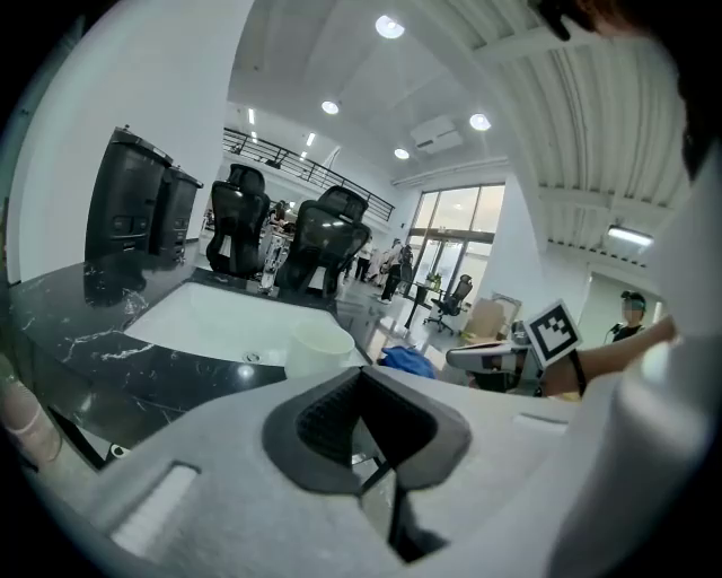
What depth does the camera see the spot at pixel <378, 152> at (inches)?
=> ~214.9in
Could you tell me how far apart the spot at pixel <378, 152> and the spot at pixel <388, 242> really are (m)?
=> ~3.493m
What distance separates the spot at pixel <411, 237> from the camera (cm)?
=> ~637.5cm
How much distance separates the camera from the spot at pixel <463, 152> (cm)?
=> ~406.1cm
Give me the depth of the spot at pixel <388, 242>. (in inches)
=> ~253.4in
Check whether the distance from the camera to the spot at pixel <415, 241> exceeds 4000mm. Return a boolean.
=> true
